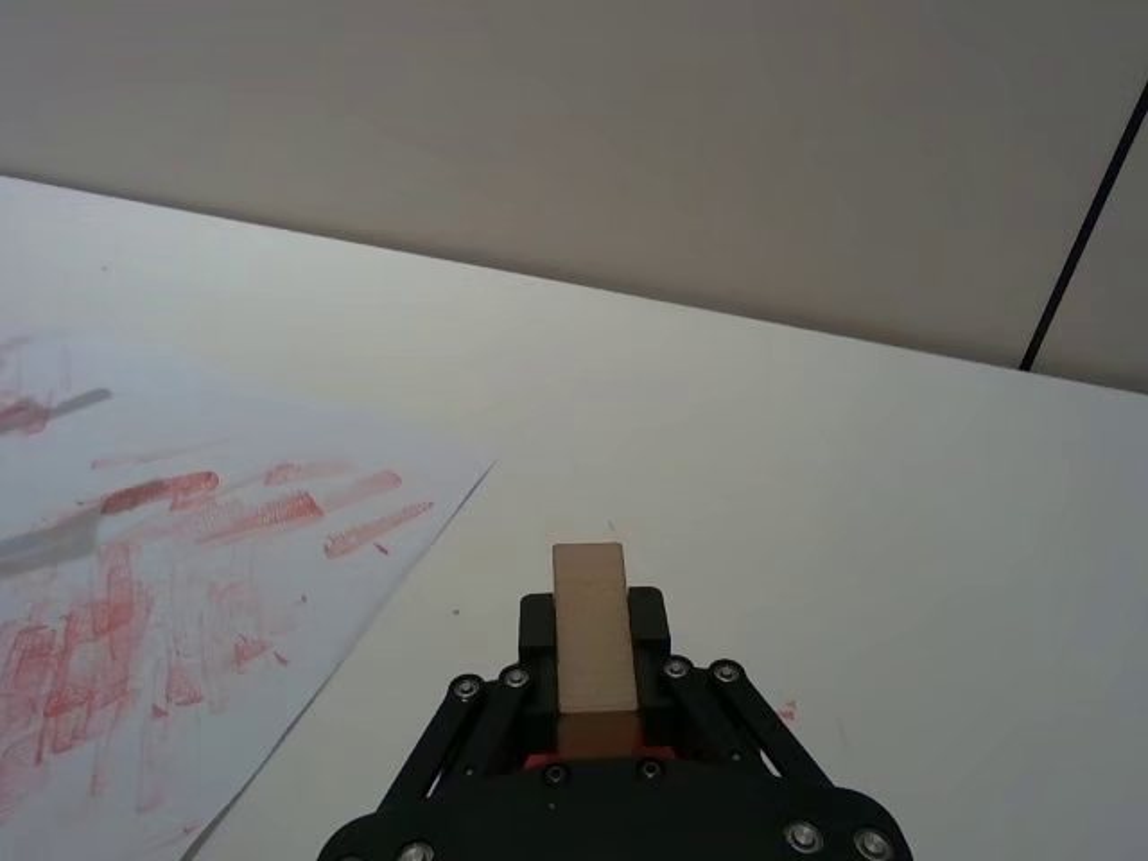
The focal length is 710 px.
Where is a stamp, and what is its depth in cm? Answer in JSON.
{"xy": [592, 668], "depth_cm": 15.2}
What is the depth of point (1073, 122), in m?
0.266
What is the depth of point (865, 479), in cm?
28.0
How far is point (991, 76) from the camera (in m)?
0.267
